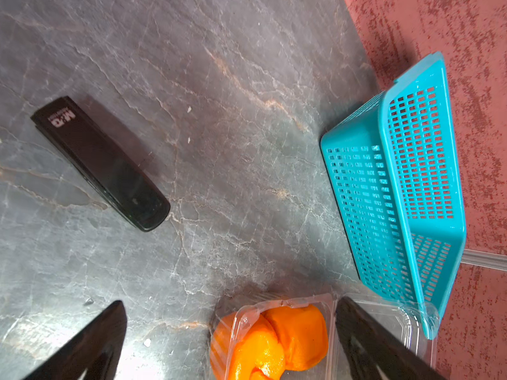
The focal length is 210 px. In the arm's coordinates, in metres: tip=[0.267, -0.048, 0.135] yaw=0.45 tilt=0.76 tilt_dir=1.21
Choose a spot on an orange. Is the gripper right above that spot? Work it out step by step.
Orange: pixel (298, 325)
Going straight down, the gripper lands at: (155, 248)
Offset right in the picture ≈ 0.134 m
Offset up in the picture ≈ -0.083 m
Picture right, in the arm's axes = (cos(yaw), sin(yaw)) = (cos(0.45), sin(0.45)) = (0.900, 0.435)
Picture up, in the arm's axes = (-sin(yaw), cos(yaw)) = (-0.435, 0.900)
Move = offset right * picture right + offset up * picture up = 0.134 * (0.900, 0.435) + (-0.083) * (-0.435, 0.900) = (0.157, -0.016) m
Target = tip + move = (0.267, -0.048) + (0.157, -0.016) = (0.424, -0.064) m
Distance to move = sqrt(0.157^2 + (-0.016)^2) = 0.158 m
Lined up (within 0.02 m)? 0.158 >= 0.02, so no
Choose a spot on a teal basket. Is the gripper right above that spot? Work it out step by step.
Teal basket: pixel (389, 151)
Going straight down, the gripper lands at: (155, 248)
Offset right in the picture ≈ 0.220 m
Offset up in the picture ≈ 0.092 m
Picture right, in the arm's axes = (cos(yaw), sin(yaw)) = (cos(0.45), sin(0.45)) = (0.900, 0.435)
Picture up, in the arm's axes = (-sin(yaw), cos(yaw)) = (-0.435, 0.900)
Move = offset right * picture right + offset up * picture up = 0.220 * (0.900, 0.435) + 0.092 * (-0.435, 0.900) = (0.158, 0.178) m
Target = tip + move = (0.267, -0.048) + (0.158, 0.178) = (0.425, 0.130) m
Distance to move = sqrt(0.158^2 + 0.178^2) = 0.238 m
Lined up (within 0.02 m)? 0.238 >= 0.02, so no
